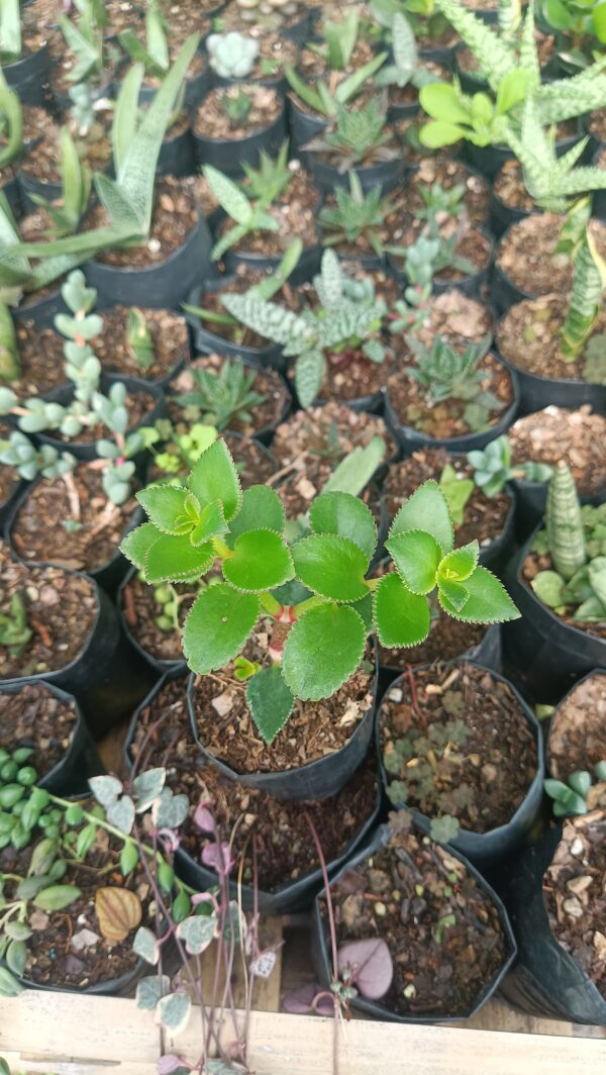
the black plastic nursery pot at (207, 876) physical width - 95 millimetres
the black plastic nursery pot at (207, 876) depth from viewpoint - 341 millimetres
